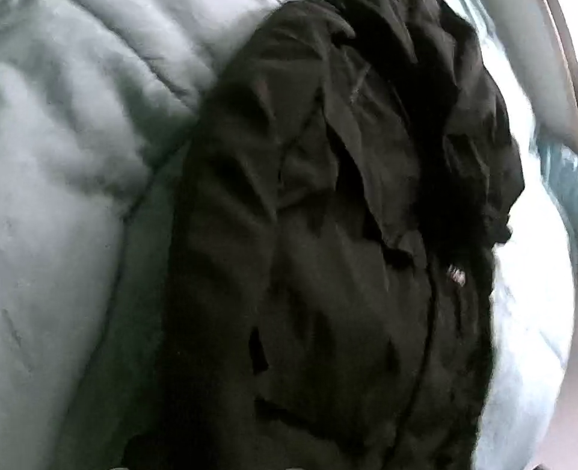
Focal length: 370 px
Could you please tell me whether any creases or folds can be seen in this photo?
Yes, there are creases and folds in the fabric.
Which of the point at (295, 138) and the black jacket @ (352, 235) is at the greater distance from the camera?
black jacket @ (352, 235)
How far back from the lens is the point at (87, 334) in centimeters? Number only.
10.4
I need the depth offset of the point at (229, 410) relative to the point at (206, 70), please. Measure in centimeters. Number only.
-7.6
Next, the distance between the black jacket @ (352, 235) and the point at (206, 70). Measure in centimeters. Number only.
11.6
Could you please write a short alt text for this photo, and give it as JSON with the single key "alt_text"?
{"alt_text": "A dark, crumpled garment lying on pale, padded fabric, seen from above."}
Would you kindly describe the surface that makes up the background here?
It is a soft, puffy fabric surface in a pale grey-green or bluish shade, rather like bedding.
